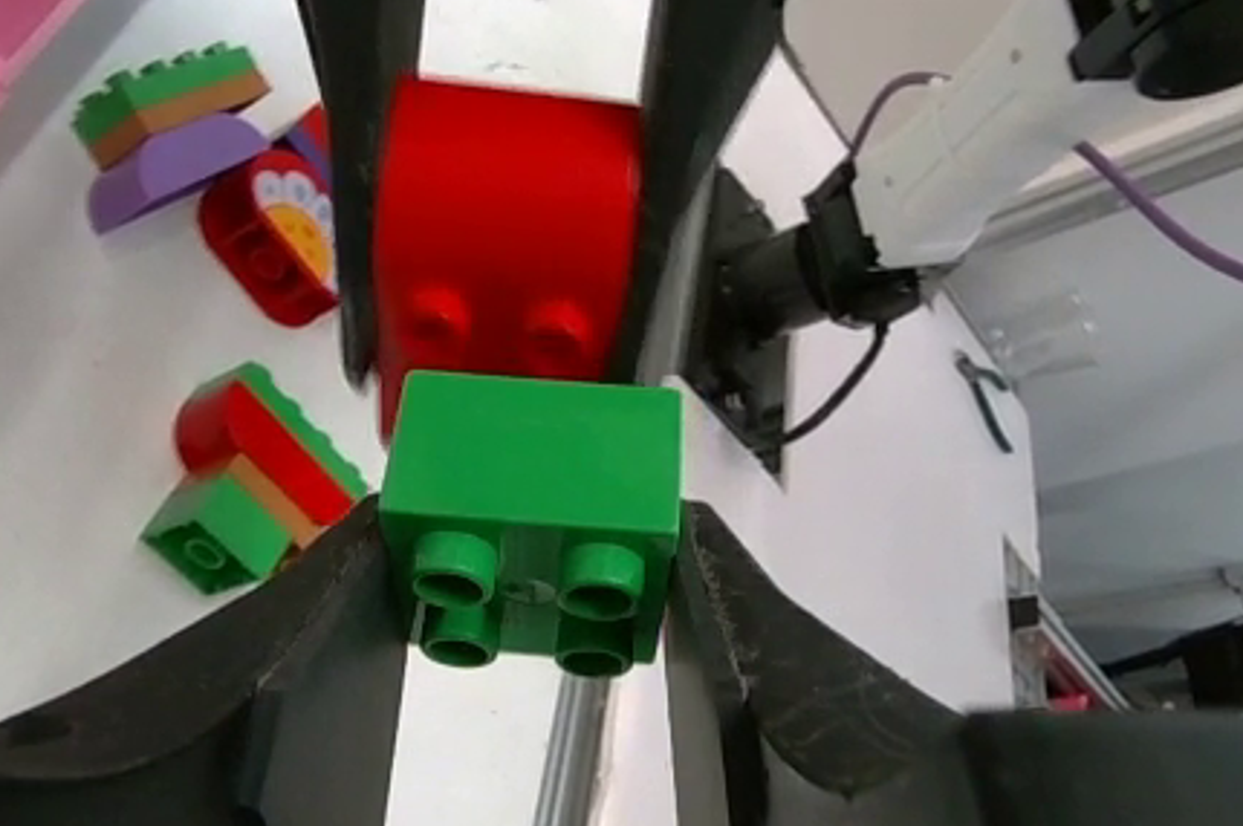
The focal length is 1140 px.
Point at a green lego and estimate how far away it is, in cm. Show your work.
Location: (530, 501)
Opposite edges: (384, 514), (678, 535)
Apparent size = √((678 - 384)² + (535 - 514)²) = 295 px
Real size ≈ 3.1 cm
Distance = focal length · real size / apparent size = 1140 · 3.1 / 295 = 12.0 cm
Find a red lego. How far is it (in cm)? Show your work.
Location: (504, 220)
Opposite edges: (377, 254), (624, 281)
Apparent size = √((624 - 377)² + (281 - 254)²) = 248 px
Real size ≈ 3.1 cm
Distance = focal length · real size / apparent size = 1140 · 3.1 / 248 = 14.2 cm
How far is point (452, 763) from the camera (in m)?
0.442
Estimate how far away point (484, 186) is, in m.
0.140
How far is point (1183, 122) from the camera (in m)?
0.901
